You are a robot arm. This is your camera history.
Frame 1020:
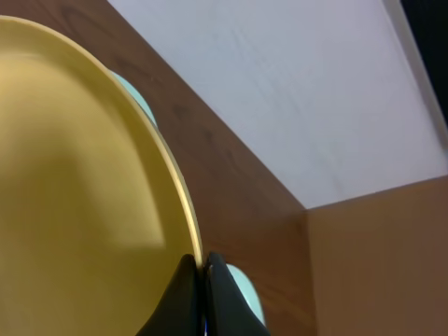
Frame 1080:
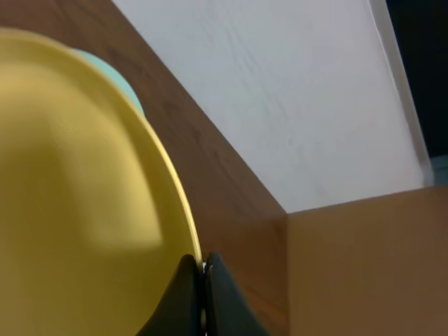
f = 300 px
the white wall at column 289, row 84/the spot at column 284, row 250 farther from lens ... spot at column 284, row 250
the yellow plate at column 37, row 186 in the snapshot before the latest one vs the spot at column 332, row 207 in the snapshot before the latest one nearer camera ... yellow plate at column 37, row 186 in the snapshot before the latest one
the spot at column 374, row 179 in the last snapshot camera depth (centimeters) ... 85.4
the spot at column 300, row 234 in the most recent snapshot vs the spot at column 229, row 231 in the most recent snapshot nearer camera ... spot at column 229, row 231 in the most recent snapshot
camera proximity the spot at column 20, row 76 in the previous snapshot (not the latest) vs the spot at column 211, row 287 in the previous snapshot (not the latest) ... spot at column 211, row 287 in the previous snapshot (not the latest)
